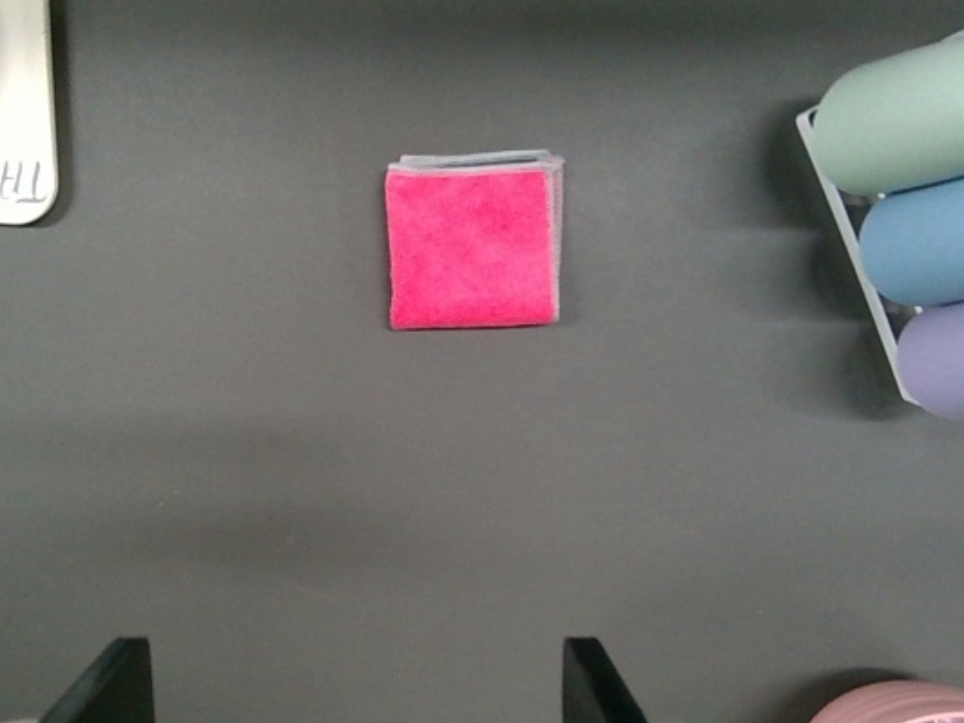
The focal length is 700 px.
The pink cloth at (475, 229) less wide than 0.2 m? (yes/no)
Yes
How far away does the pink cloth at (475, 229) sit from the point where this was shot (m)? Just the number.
0.496
